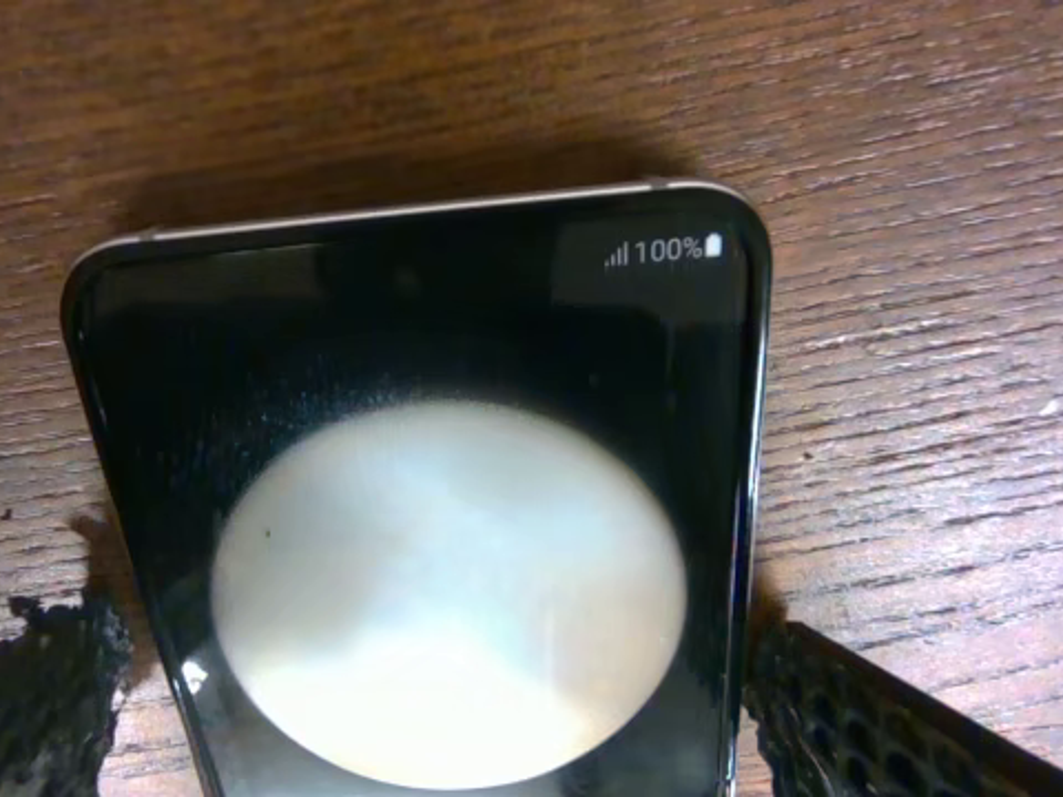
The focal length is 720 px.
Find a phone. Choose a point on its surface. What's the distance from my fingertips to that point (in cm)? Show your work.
Where the fingertips would meet: pixel (440, 653), depth ≈ 9.5 cm
Phone: pixel (426, 395), depth ≈ 7.4 cm
Ahead = object depth - fingertip depth = 7.4 - 9.5 = -2.1 cm
Right of the fingertips ≈ -0.1 cm
Down from the fingertips ≈ -3.4 cm
Total distance = √(ahead² + right² + down²) = √((-2.1)² + (-0.1)² + (-3.4)²) = 4.0 cm
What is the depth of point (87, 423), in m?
0.083
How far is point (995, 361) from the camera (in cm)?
7.9
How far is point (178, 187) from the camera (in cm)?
7.3
